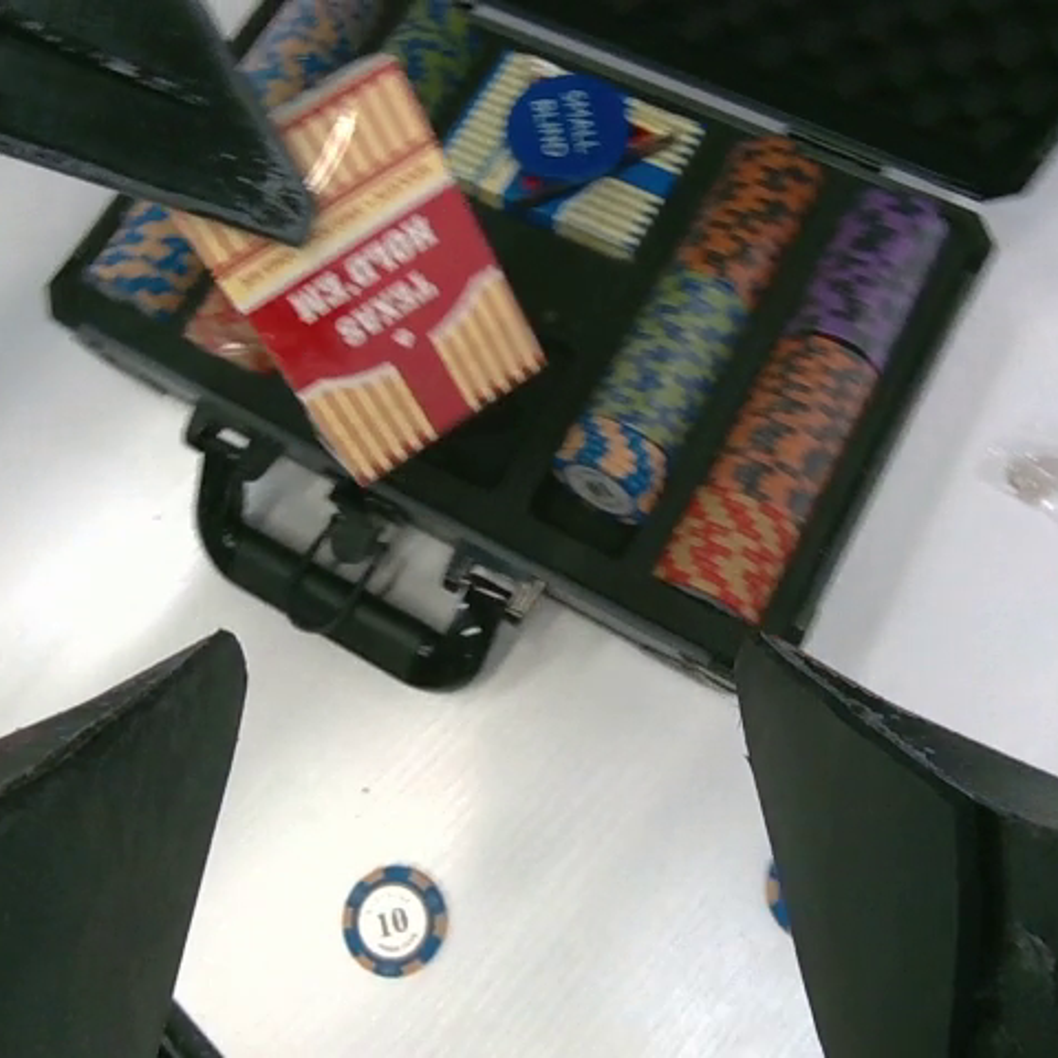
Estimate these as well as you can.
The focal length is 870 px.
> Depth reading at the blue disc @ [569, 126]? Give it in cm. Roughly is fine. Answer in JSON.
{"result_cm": 33}
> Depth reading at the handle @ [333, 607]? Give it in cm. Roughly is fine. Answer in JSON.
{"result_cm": 34}
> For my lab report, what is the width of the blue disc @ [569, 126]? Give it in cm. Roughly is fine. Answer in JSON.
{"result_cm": 5}
